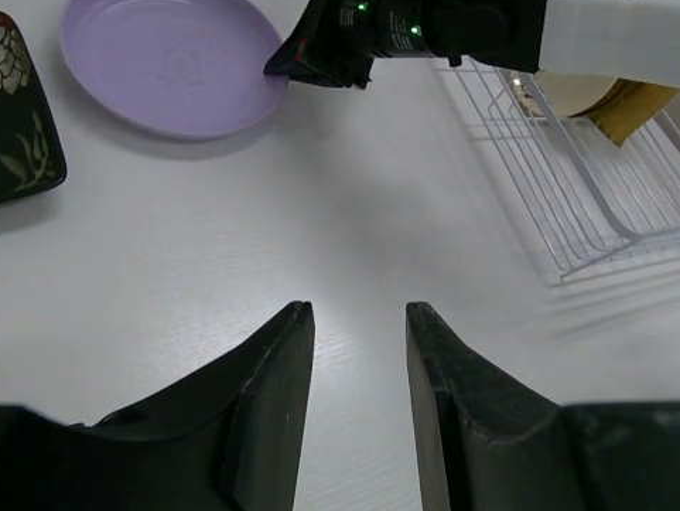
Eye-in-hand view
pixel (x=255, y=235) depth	0.464 m
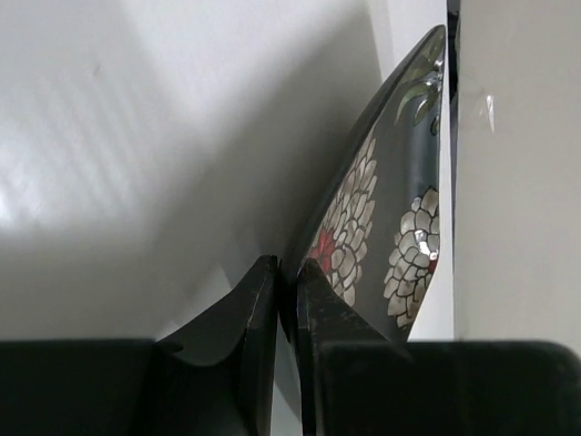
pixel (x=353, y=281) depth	0.220 m
